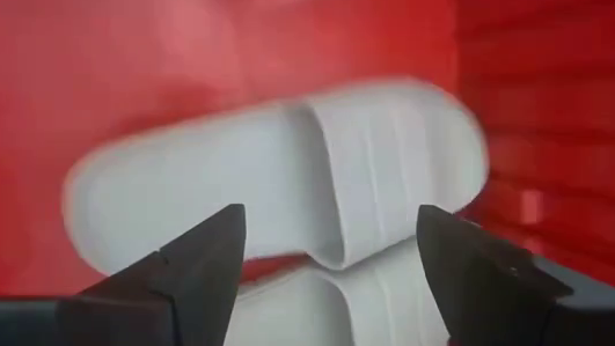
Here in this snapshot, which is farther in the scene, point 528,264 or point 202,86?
point 202,86

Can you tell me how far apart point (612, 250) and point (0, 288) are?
1.077 feet

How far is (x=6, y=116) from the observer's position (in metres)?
0.192

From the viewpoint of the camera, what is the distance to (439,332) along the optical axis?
0.232 m

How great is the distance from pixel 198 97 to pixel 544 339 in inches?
7.84

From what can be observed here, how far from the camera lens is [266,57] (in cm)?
22.6

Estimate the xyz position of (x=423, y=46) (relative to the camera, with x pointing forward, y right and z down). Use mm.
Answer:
(255, 77, -85)

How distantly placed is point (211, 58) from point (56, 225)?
0.129 m

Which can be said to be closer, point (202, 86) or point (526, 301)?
point (526, 301)

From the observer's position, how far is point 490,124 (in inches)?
10.16

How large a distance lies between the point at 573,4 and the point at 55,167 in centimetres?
28.3

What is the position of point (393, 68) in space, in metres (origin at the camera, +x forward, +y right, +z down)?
(0.251, 0.056, -0.069)

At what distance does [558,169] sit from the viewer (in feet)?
0.718

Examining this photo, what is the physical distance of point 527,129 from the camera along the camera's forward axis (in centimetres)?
23.2

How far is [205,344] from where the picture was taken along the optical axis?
78 millimetres

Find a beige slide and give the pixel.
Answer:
[285, 182]

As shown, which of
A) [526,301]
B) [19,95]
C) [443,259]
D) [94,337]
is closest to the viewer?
[94,337]

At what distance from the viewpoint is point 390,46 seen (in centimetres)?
24.8
